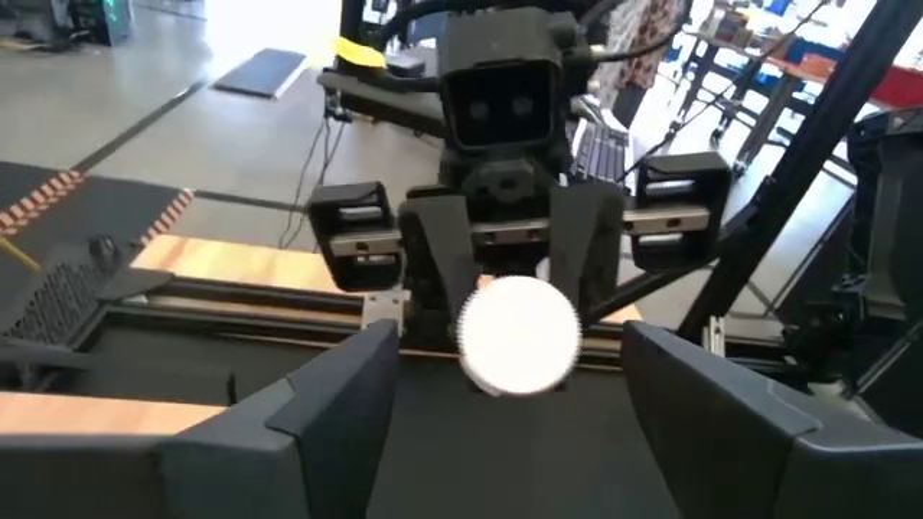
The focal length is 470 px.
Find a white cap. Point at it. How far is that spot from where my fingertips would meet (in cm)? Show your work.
Where the fingertips would meet: pixel (508, 345), depth ≈ 11.0 cm
White cap: pixel (517, 322), depth ≈ 9.6 cm
Ahead = object depth - fingertip depth = 9.6 - 11.0 = -1.4 cm
Right of the fingertips ≈ 0.1 cm
Down from the fingertips ≈ -0.7 cm
Straight-line distance = √(ahead² + right² + down²) = √((-1.4)² + 0.1² + (-0.7)²) = 1.6 cm
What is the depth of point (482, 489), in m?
0.46
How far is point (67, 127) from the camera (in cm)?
245.4
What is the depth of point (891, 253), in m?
0.61
